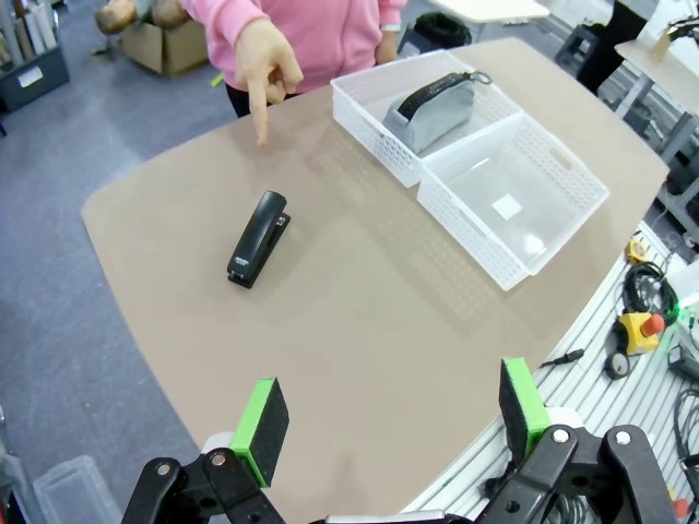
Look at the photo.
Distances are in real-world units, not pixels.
| range the spot at 225,427 to the spot at 394,333 | 229mm |
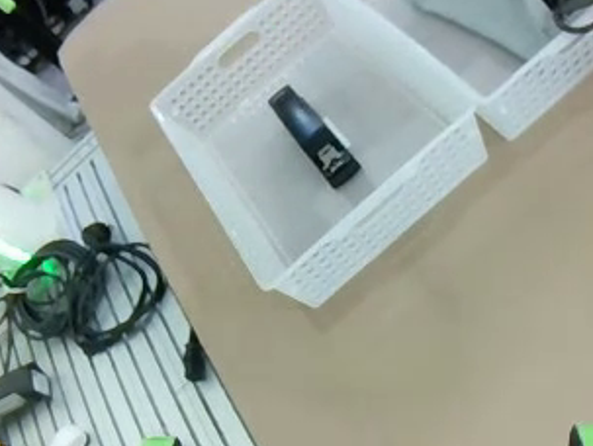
| range the spot at 132,274 to the spot at 349,204 | 421mm |
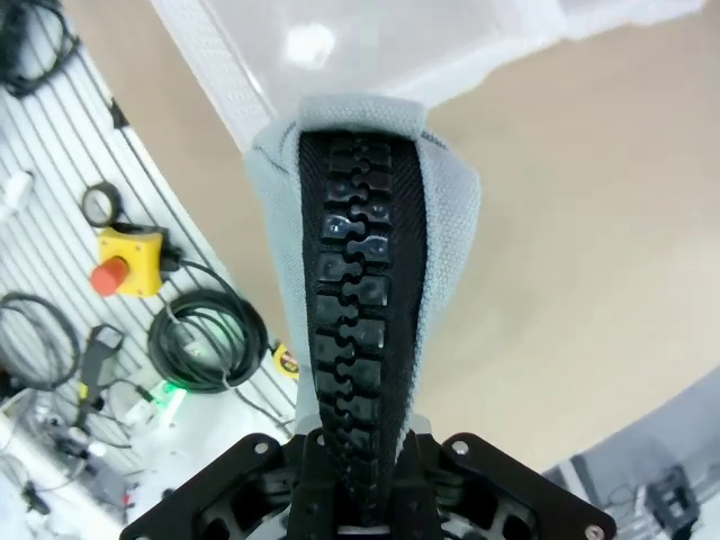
| range the spot at 489,42 to the spot at 482,473 | 293mm |
